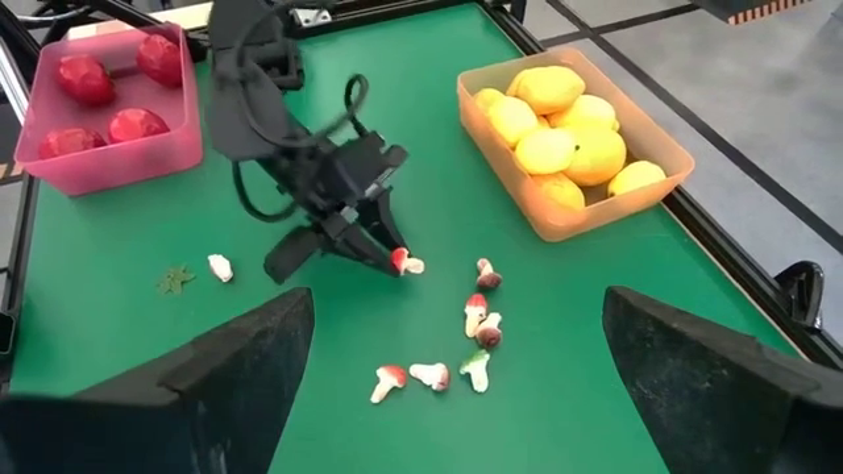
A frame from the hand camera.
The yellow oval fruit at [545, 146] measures 2.4 in across.
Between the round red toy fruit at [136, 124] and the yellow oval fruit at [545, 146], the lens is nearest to the yellow oval fruit.
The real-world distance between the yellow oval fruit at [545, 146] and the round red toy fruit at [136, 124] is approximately 19.3 in.
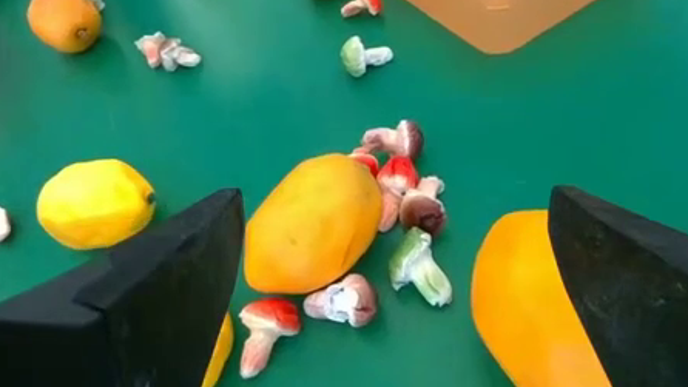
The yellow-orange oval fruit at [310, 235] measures 2.1 in across.
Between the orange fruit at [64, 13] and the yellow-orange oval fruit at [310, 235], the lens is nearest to the yellow-orange oval fruit.
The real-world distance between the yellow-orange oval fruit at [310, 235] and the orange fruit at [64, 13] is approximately 13.7 in.
